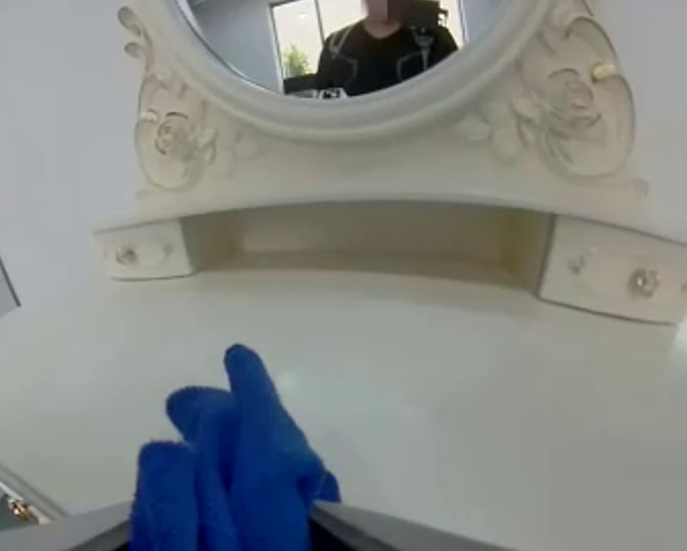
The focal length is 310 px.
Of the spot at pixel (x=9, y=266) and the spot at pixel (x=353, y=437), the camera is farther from the spot at pixel (x=9, y=266).
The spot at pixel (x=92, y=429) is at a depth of 4.9 in.
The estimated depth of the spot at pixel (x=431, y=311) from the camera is 10.6 in.
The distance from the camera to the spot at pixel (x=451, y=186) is 15.0 in.
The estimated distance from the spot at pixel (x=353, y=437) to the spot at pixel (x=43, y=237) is 36.7 in.
